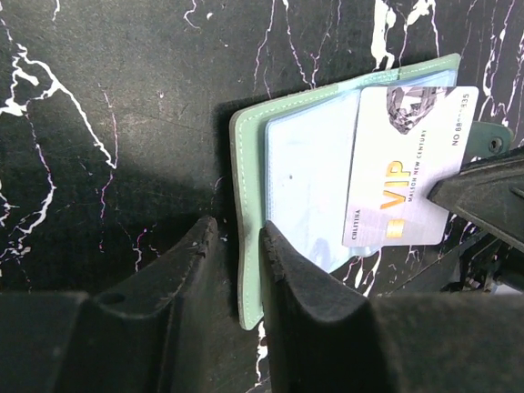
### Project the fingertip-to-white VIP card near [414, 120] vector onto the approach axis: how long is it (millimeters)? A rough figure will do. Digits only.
54

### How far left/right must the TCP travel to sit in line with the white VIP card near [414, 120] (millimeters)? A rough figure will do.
82 to the right

